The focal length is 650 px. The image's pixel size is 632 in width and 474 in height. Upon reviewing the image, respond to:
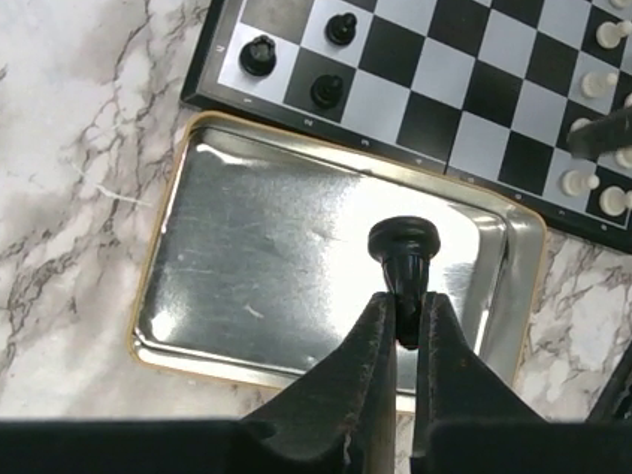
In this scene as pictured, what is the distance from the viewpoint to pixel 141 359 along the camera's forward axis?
34.0 centimetres

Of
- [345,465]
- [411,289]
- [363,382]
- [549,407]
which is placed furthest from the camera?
[549,407]

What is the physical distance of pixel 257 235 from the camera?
1.150 ft

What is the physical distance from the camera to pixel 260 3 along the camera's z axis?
1.101ft

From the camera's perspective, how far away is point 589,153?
162 mm

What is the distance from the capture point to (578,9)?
0.37m

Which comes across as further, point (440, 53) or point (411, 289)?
point (440, 53)

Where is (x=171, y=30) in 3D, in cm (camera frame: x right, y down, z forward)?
(-7.1, -10.4, 34.4)

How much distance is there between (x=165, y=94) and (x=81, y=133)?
4.3cm

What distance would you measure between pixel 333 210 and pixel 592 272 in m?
0.18

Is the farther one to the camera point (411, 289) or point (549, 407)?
point (549, 407)

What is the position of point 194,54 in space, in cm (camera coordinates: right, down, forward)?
(-5.7, -8.9, 33.2)

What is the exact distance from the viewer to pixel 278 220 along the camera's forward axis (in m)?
0.35

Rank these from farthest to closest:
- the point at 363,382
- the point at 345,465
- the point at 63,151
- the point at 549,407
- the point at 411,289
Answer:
the point at 549,407
the point at 63,151
the point at 411,289
the point at 363,382
the point at 345,465

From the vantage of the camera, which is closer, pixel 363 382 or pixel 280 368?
pixel 363 382

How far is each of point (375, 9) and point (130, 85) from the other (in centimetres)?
13.1

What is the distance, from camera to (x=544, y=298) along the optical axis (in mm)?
388

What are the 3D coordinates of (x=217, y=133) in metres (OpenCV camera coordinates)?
(-0.048, -0.052, 0.341)

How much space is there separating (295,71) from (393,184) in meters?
0.08

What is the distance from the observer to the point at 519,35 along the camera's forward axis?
0.36 m

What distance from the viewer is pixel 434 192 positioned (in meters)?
0.36

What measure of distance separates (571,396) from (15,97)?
1.145 ft

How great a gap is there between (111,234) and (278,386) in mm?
113
